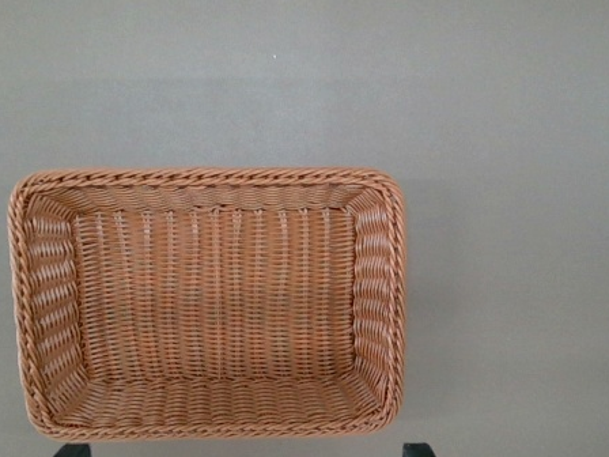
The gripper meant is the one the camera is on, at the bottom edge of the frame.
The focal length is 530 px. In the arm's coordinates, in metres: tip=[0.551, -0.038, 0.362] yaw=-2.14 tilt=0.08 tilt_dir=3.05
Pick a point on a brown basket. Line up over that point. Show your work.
Brown basket: pixel (193, 301)
Where the gripper would land: (258, 264)
Error right in the picture ≈ -0.063 m
Error up in the picture ≈ -0.035 m
Picture right, in the arm's axes = (cos(yaw), sin(yaw)) = (cos(-2.14), sin(-2.14)) = (-0.539, -0.842)
Picture up, in the arm's axes = (-sin(yaw), cos(yaw)) = (0.842, -0.539)
Move = error right · picture right + error up · picture up = -0.063 · (-0.539, -0.842) + (-0.035) · (0.842, -0.539) = (0.004, 0.072) m
Target = tip + move = (0.551, -0.038) + (0.004, 0.072) = (0.555, 0.034) m
Length of the move = √(0.004² + 0.072²) = 0.072 m
Lined up to begin with (within 0.02 m)? 0.072 ≥ 0.02, so no
